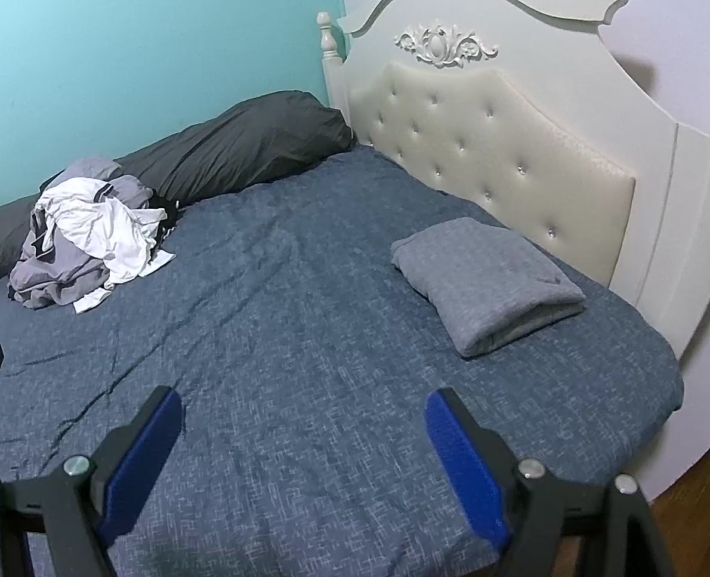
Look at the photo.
What's the distance from my viewpoint to pixel (155,19)?
Answer:
About 943 mm
What's the distance from my viewpoint to pixel (303,52)?
Answer:
About 1247 mm
What's the distance from my viewpoint to pixel (477,347)?
Answer:
About 481 mm
What's the distance from my viewpoint to pixel (317,108)?
Answer:
About 1149 mm
